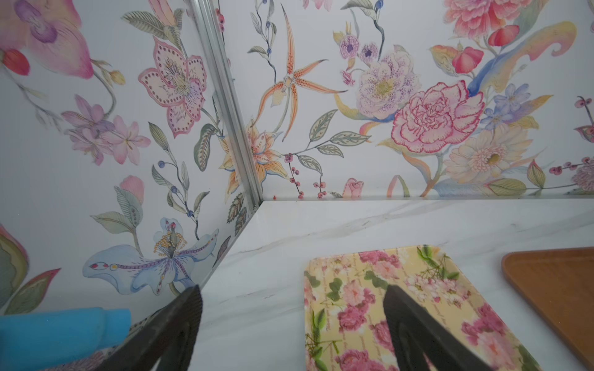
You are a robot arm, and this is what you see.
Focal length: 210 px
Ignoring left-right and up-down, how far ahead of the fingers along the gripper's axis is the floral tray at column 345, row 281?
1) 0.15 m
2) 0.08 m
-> 1)
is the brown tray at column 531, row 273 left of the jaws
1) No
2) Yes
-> 1)
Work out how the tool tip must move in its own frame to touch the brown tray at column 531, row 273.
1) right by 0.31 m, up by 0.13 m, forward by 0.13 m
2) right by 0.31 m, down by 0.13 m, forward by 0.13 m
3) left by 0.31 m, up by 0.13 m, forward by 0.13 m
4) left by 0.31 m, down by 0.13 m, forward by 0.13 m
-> 2)
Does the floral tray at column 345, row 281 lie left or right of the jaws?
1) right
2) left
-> 1)
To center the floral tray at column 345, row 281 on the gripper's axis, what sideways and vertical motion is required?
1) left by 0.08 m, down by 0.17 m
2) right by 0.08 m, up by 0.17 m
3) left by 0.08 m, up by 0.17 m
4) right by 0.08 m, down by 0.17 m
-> 4)
